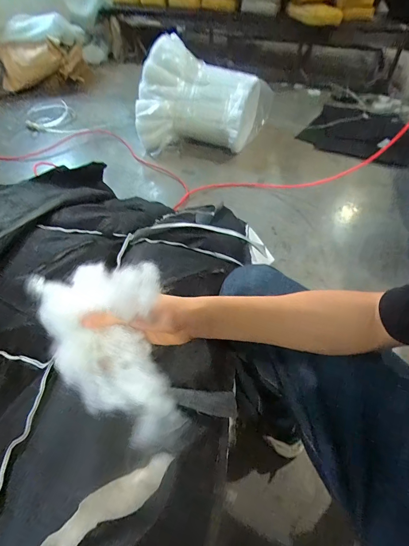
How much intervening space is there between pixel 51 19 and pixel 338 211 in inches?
82.21

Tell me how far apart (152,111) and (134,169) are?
11.50 inches

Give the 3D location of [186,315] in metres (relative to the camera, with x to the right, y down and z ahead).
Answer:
(-0.020, 0.046, 0.322)

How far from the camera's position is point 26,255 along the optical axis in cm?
52.6

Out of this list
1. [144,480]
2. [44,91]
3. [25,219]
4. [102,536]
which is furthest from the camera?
[44,91]

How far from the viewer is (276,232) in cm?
123.4

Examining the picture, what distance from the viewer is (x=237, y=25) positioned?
2208 mm

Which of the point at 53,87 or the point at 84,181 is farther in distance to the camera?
the point at 53,87

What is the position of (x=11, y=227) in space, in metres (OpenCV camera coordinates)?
(-0.364, -0.086, 0.561)

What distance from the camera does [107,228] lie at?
60.7 cm

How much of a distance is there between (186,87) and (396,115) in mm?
1493

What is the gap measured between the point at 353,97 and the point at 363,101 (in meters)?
0.088

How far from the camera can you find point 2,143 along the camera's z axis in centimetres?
165.9

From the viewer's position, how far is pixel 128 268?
0.983ft

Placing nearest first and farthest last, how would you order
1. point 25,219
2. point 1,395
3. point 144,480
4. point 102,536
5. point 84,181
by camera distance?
1. point 102,536
2. point 144,480
3. point 1,395
4. point 25,219
5. point 84,181

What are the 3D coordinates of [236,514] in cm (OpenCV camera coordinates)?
(6.9, 51.8, 64.0)

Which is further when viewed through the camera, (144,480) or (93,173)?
(93,173)

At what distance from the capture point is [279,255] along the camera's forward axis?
1.154 metres

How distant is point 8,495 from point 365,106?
2.502 metres

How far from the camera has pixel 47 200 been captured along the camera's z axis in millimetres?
694

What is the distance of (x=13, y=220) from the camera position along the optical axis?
1.920 feet

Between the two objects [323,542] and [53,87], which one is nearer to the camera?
[323,542]

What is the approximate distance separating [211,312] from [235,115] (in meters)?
1.374
